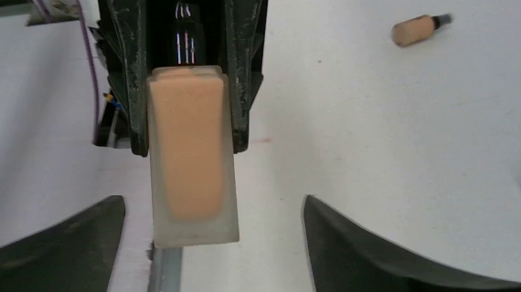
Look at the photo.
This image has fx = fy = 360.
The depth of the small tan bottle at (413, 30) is 22 in.
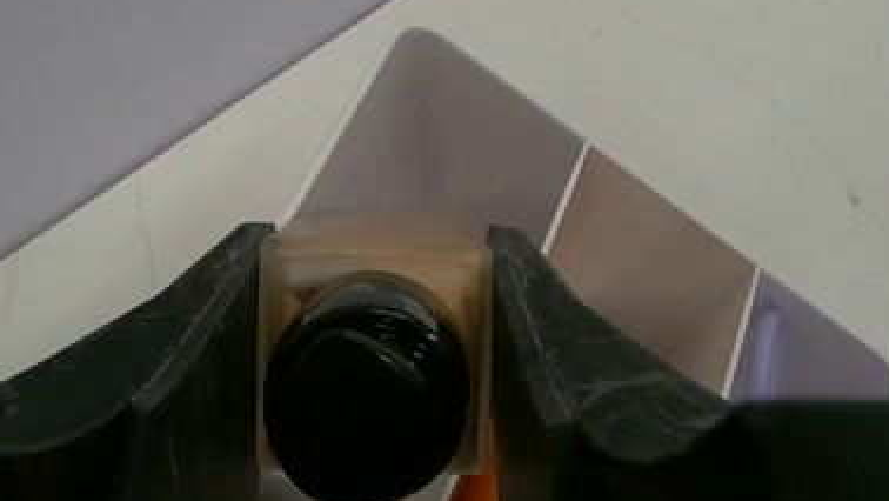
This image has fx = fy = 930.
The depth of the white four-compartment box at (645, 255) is 9 in.
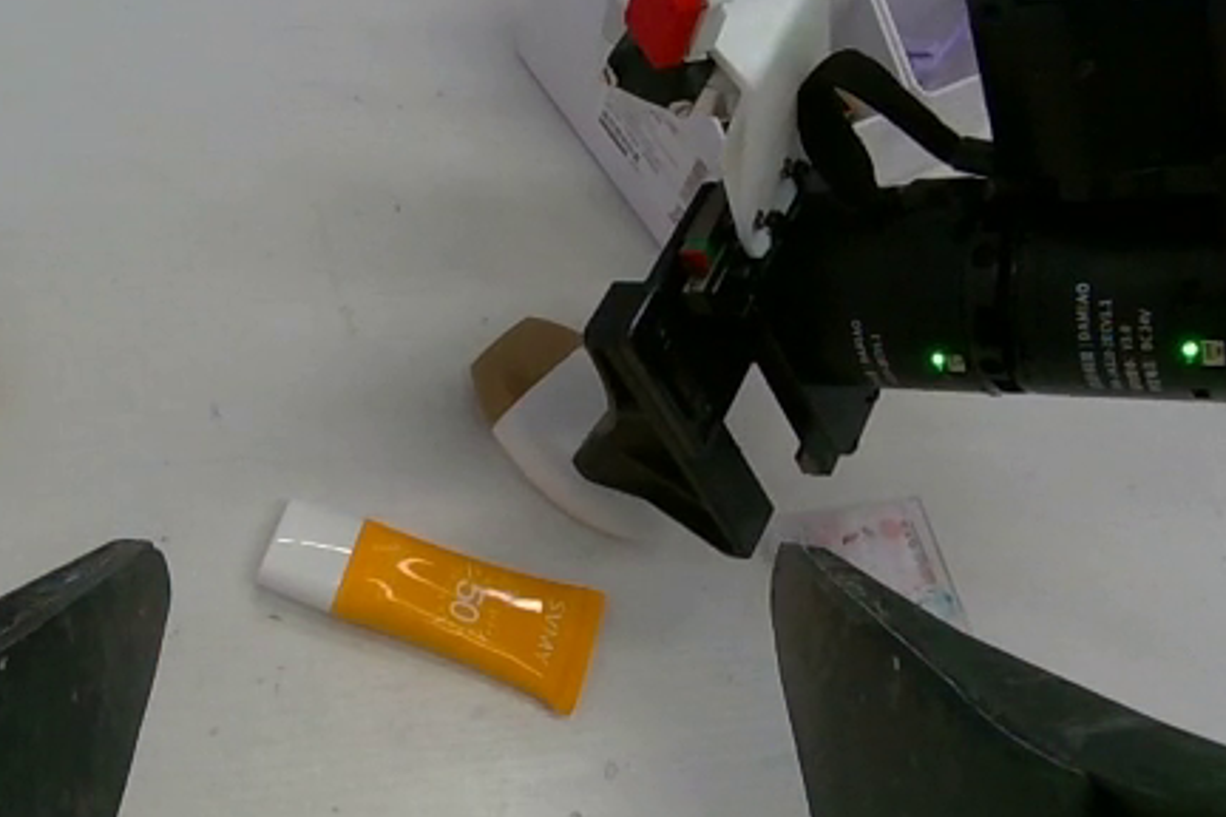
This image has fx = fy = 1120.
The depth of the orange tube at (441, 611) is 15 in.
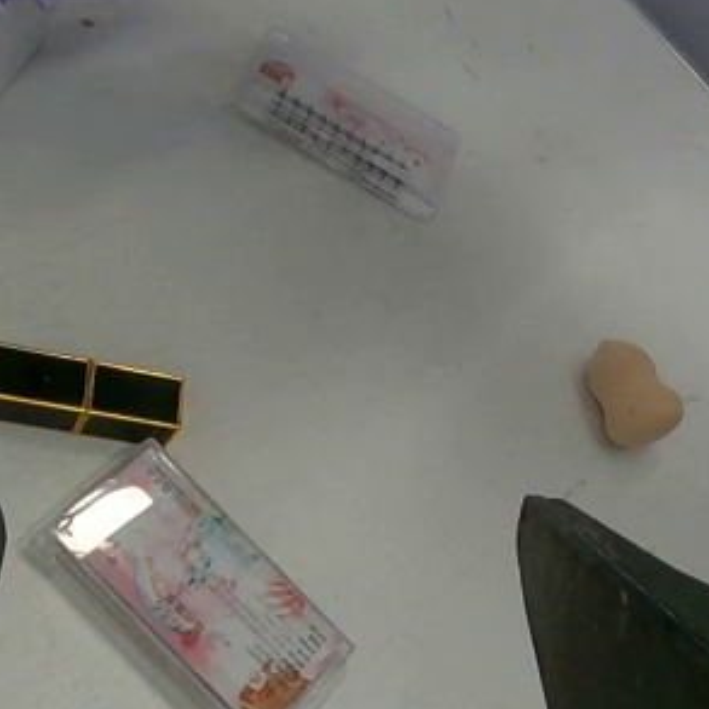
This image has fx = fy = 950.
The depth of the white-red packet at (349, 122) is 20 in.
